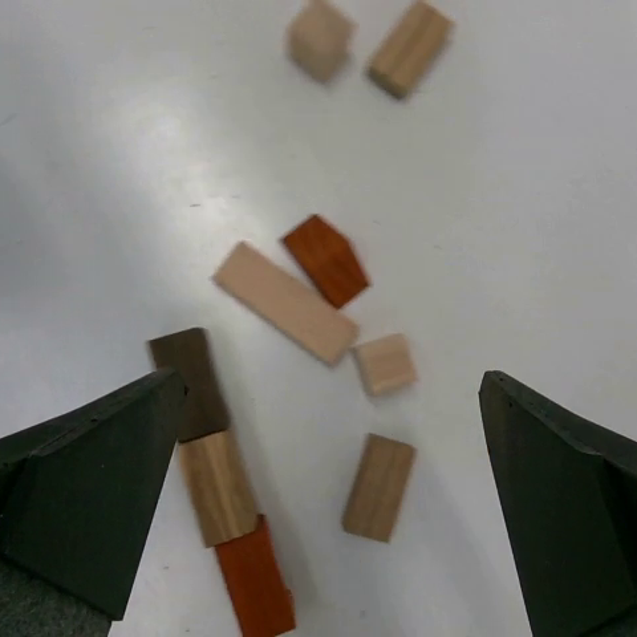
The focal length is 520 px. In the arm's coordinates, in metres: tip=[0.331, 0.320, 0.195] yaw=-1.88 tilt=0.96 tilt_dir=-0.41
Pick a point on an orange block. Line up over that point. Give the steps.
Orange block: at (263, 603)
Going straight down, the gripper lands at: (302, 368)
Offset right in the picture ≈ -0.022 m
Offset up in the picture ≈ -0.130 m
Picture right, in the arm's axes = (cos(yaw), sin(yaw)) = (cos(-1.88), sin(-1.88)) = (-0.304, -0.953)
Picture up, in the arm's axes = (-sin(yaw), cos(yaw)) = (0.953, -0.304)
Move = offset right × picture right + offset up × picture up = -0.022 × (-0.304, -0.953) + (-0.130) × (0.953, -0.304) = (-0.117, 0.060) m
Target = tip + move = (0.331, 0.320) + (-0.117, 0.060) = (0.214, 0.380) m
Distance to move = √((-0.117)² + 0.060²) = 0.131 m
Lined up before the move (within 0.02 m)? 0.131 ≥ 0.02, so no
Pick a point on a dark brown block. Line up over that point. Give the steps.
Dark brown block: at (183, 351)
Going straight down, the gripper lands at: (302, 368)
Offset right in the picture ≈ -0.067 m
Offset up in the picture ≈ 0.010 m
Picture right, in the arm's axes = (cos(yaw), sin(yaw)) = (cos(-1.88), sin(-1.88)) = (-0.304, -0.953)
Picture up, in the arm's axes = (-sin(yaw), cos(yaw)) = (0.953, -0.304)
Move = offset right × picture right + offset up × picture up = -0.067 × (-0.304, -0.953) + 0.010 × (0.953, -0.304) = (0.030, 0.061) m
Target = tip + move = (0.331, 0.320) + (0.030, 0.061) = (0.361, 0.381) m
Distance to move = √(0.030² + 0.061²) = 0.068 m
Lined up before the move (within 0.02 m)? 0.068 ≥ 0.02, so no
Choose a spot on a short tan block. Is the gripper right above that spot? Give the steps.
Short tan block: at (212, 467)
Going straight down, the gripper lands at: (302, 368)
Offset right in the picture ≈ -0.051 m
Offset up in the picture ≈ -0.055 m
Picture right, in the arm's axes = (cos(yaw), sin(yaw)) = (cos(-1.88), sin(-1.88)) = (-0.304, -0.953)
Picture up, in the arm's axes = (-sin(yaw), cos(yaw)) = (0.953, -0.304)
Move = offset right × picture right + offset up × picture up = -0.051 × (-0.304, -0.953) + (-0.055) × (0.953, -0.304) = (-0.037, 0.065) m
Target = tip + move = (0.331, 0.320) + (-0.037, 0.065) = (0.294, 0.385) m
Distance to move = √((-0.037)² + 0.065²) = 0.075 m
Lined up (within 0.02 m)? 0.075 ≥ 0.02, so no
